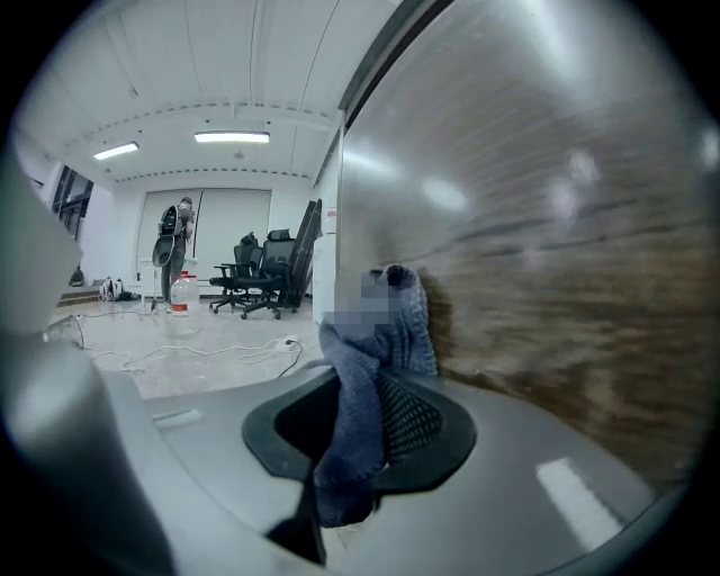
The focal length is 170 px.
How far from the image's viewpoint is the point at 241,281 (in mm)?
1582

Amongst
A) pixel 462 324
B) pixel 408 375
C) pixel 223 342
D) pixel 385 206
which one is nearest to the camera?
pixel 462 324

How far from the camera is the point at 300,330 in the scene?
1344 millimetres

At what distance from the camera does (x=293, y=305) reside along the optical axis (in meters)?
2.19

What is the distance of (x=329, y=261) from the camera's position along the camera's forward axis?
1.41 metres

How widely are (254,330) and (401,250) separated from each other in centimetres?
154.6

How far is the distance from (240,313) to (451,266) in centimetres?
231.9

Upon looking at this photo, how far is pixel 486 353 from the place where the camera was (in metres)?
0.05

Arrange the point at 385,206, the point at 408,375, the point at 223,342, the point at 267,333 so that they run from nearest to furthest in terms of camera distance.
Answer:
1. the point at 408,375
2. the point at 385,206
3. the point at 223,342
4. the point at 267,333

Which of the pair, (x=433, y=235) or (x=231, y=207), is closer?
(x=433, y=235)

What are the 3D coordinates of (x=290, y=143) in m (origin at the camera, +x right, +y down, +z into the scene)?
(-1.255, -2.381, 2.184)

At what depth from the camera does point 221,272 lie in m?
2.79

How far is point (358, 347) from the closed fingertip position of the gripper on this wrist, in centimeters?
1.9

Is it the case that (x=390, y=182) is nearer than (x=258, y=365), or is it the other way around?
(x=390, y=182)

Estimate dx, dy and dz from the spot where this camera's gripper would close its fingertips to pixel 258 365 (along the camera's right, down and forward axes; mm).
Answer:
(-547, 353, 630)

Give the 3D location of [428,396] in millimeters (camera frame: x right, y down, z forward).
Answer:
(27, 49, 64)

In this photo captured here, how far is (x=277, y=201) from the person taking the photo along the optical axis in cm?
309.9

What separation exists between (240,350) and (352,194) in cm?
113.4

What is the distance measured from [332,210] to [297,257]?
1125mm

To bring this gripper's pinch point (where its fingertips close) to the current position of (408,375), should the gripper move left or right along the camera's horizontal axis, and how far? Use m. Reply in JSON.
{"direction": "right", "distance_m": 0.030}

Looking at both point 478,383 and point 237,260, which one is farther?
point 237,260

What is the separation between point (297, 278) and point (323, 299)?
43.79 inches

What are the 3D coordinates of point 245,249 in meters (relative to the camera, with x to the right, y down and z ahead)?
(-1.795, -0.551, 2.184)

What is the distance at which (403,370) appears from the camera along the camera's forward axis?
90 millimetres

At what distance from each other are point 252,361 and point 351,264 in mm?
937

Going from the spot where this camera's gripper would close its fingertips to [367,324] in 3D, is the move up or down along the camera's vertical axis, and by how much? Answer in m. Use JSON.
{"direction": "up", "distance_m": 0.030}

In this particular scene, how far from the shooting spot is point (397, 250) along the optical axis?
100mm
